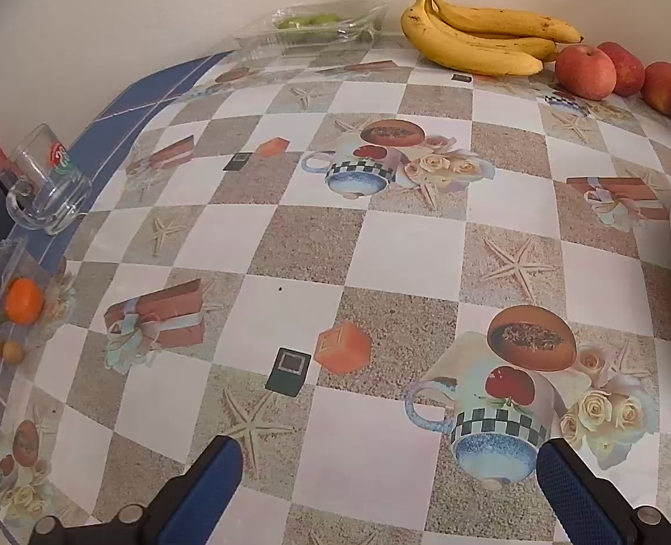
closest to cam between point (211,174) and point (386,220)?
=> point (386,220)
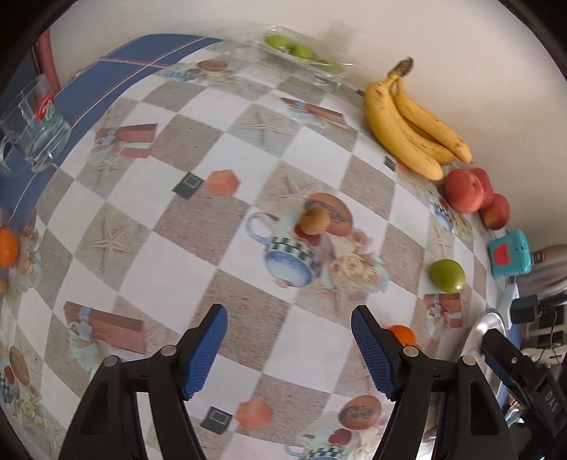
closest to cam between point (257,121) and point (127,312)?
=> point (127,312)
